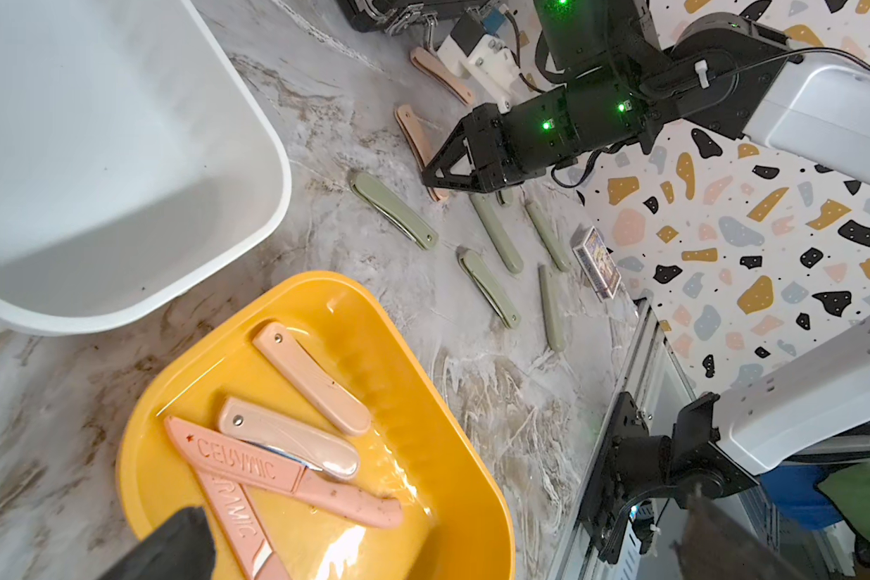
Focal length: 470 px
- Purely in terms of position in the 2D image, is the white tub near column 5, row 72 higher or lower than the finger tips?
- In the 2D image, the white tub near column 5, row 72 appears higher than the finger tips.
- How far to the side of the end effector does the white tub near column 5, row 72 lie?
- 0.230 m to the left, approximately.
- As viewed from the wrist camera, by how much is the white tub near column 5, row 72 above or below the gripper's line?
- I'd say 0.058 m up.
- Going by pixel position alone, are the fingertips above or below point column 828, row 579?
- The fingertips appear above point column 828, row 579 in the 2D image.
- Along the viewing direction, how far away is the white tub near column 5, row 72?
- It's 0.248 m away.
